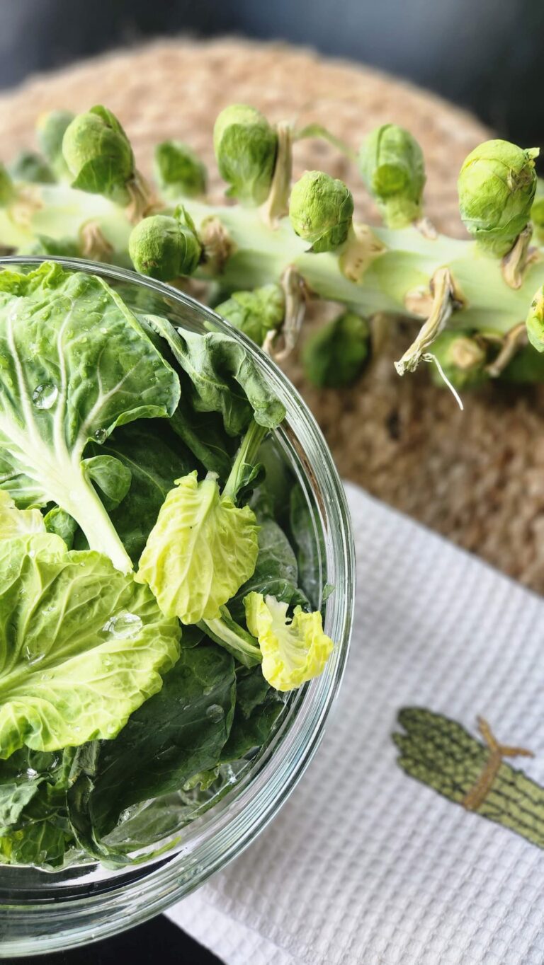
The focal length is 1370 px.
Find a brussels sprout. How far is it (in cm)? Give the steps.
Position in the image: (496, 193)
Endpoints: (491, 252), (503, 141)
Span in pixels = √((503 - 491)² + (252 - 141)²) = 112 px
Real span ≈ 3.5 cm
Depth = focal length × real span / span in pixels = 1370 × 3.5 / 112 = 42.8 cm
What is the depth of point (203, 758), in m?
0.415
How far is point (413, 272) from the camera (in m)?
0.472
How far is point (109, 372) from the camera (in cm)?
41.7
